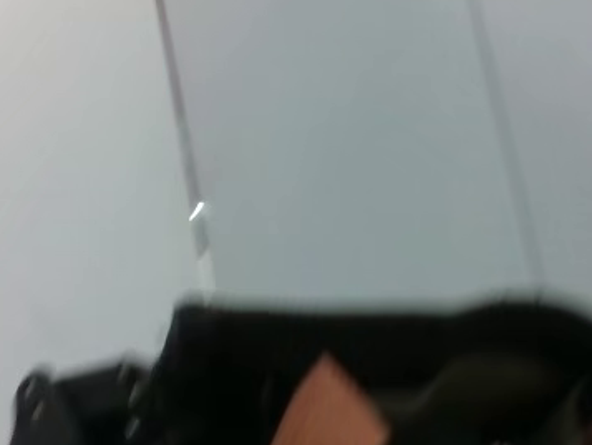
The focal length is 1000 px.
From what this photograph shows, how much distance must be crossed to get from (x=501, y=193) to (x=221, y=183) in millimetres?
303

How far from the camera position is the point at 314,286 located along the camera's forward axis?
0.827 meters

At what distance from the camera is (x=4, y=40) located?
35.94 inches

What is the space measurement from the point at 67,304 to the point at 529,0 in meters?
0.466

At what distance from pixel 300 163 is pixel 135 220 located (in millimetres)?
182

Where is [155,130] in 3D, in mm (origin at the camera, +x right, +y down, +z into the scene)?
(-131, -86, 963)

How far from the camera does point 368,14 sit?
2.601ft

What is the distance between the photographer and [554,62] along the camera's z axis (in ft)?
2.196

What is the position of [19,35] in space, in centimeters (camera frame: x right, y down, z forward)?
(-24.0, -16.3, 91.9)

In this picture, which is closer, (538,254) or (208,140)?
(538,254)

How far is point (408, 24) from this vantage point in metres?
0.764

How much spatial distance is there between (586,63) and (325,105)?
9.43 inches

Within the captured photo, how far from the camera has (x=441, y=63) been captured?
73.9cm

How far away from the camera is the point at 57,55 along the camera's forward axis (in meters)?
0.932

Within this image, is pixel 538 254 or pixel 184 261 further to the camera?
pixel 184 261

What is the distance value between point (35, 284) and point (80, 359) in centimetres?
7.4

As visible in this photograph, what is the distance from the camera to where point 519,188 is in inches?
26.95

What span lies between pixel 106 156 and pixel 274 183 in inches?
6.65

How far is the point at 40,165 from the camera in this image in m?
0.904

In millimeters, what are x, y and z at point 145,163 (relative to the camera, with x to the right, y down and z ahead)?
(-139, -54, 951)
